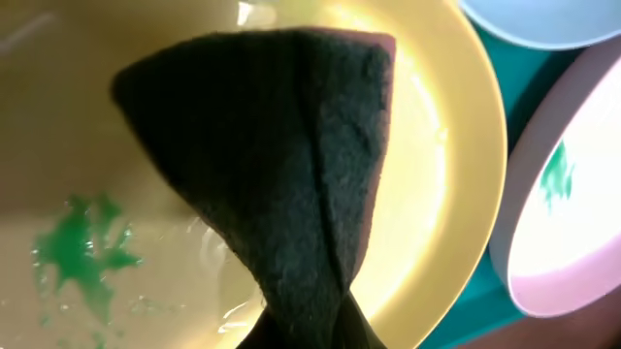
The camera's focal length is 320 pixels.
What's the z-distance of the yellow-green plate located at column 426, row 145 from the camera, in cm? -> ~12.0 cm
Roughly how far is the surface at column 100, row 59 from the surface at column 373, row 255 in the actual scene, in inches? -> ~4.6 in
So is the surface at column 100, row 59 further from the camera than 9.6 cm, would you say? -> No
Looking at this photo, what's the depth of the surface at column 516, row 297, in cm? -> ~17.7 cm
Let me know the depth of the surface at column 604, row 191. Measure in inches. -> ~7.5 in
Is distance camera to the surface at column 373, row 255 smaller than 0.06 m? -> No
